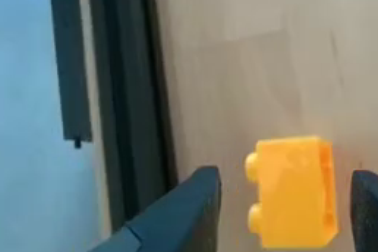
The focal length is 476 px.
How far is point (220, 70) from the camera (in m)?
0.18
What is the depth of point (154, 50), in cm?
19.6
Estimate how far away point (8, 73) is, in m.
1.25
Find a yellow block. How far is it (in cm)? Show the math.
Location: (293, 192)
Endpoints: (288, 138), (294, 248)
Size in pixels = √((294 - 288)² + (248 - 138)²) = 110 px
Actual size ≈ 3.2 cm
Depth = focal length · actual size / size in pixels = 476 · 3.2 / 110 = 13.8 cm
